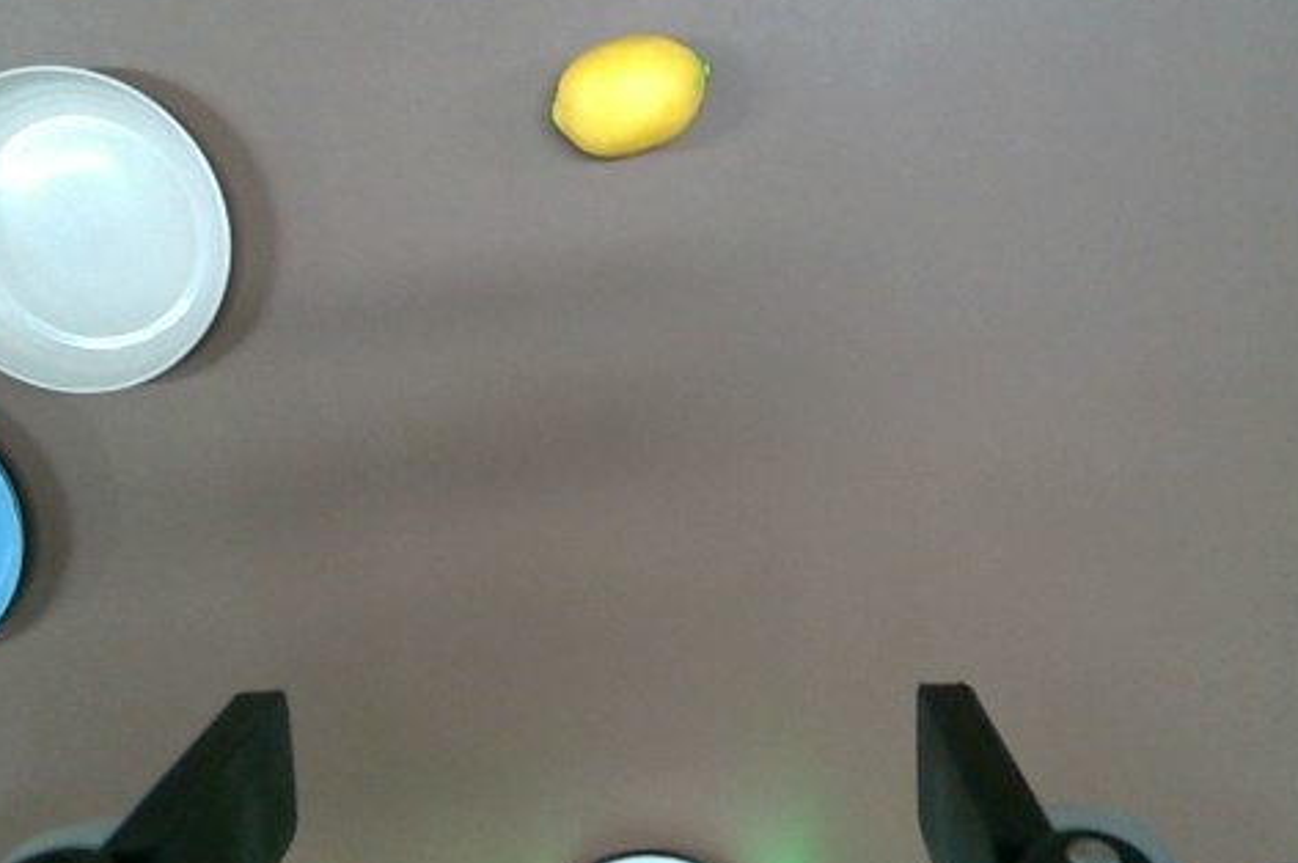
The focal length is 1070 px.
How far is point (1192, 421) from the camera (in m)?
0.672
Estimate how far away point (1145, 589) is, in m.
0.696
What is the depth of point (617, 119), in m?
0.587
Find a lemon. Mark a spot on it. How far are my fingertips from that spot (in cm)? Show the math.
Where the fingertips would meet: at (607, 702), depth ≈ 16.4 cm
Lemon: at (631, 92), depth ≈ 58.1 cm
Ahead = object depth - fingertip depth = 58.1 - 16.4 = 41.7 cm
Right of the fingertips ≈ -1.4 cm
Down from the fingertips ≈ -18.1 cm
Straight-line distance = sqrt(ahead^2 + right^2 + down^2) = sqrt(41.7^2 + (-1.4)^2 + (-18.1)^2) = 45.5 cm
